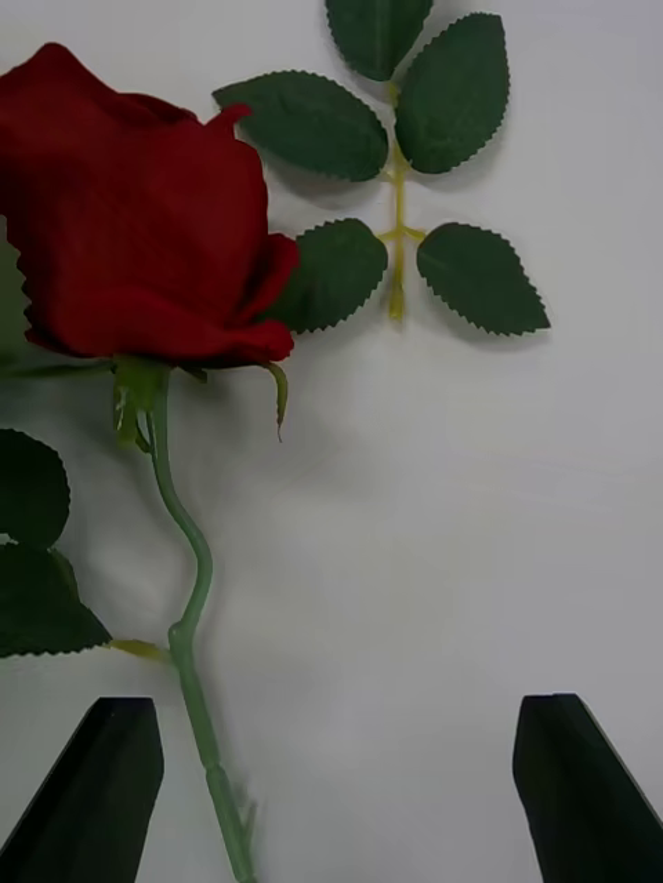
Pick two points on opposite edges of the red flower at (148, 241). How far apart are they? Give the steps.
Physical span ≈ 5.7 cm
Opposite edges: (148, 97), (148, 355)
Span in pixels = 355 − 97 = 258 px
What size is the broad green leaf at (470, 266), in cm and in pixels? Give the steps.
Physical span ≈ 4.0 cm
Opposite edges: (443, 225), (515, 333)
Span in pixels = √((515 − 443)² + (333 − 225)²) = 130 px
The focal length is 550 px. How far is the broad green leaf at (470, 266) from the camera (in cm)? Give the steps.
Depth = focal length × physical span / span in pixels = 550 × 4.0 / 130 = 16.9 cm
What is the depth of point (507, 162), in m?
0.170
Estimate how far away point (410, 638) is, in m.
0.166
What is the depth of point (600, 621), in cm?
16.4
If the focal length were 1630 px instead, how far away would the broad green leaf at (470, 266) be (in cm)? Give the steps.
Depth = focal length × physical span / span in pixels = 1630 × 4.0 / 130 = 50.2 cm
